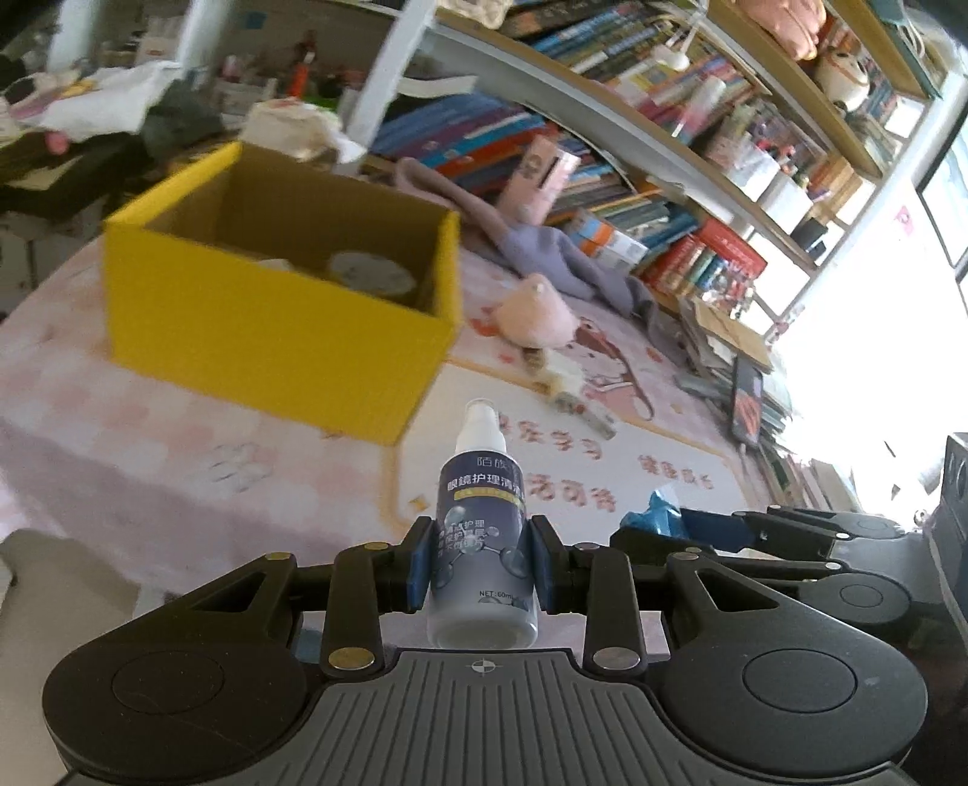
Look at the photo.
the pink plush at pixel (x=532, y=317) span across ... 78 millimeters.
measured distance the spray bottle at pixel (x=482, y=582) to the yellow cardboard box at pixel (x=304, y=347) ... 203 millimeters.
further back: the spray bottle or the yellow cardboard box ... The yellow cardboard box.
